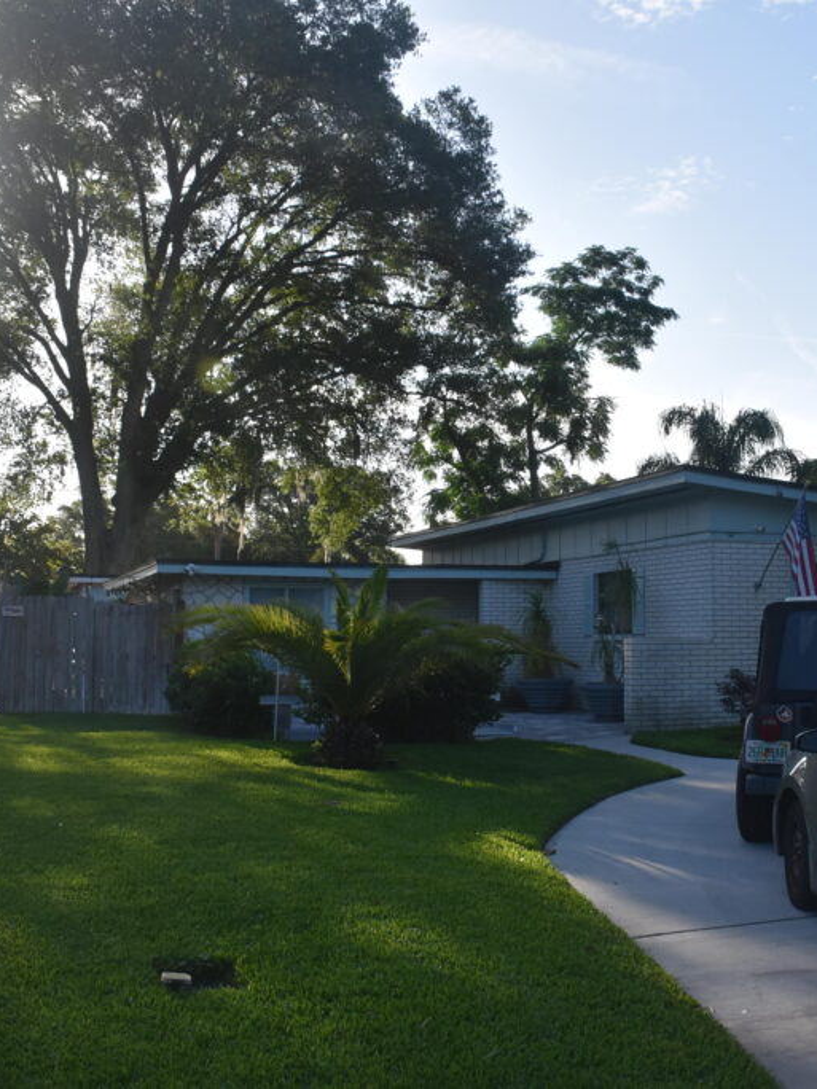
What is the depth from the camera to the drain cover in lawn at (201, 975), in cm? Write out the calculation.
Edge pixels: (156, 976), (238, 971)
Physical size across the line of sight ≈ 35.8 cm
Size in the image = √((238 − 156)² + (976 − 971)²) = 82 px
Focal length ≈ 1170 px
Distance from the camera = focal length × physical size / size in the image = 1170 × 35.8 / 82 = 510.8 cm
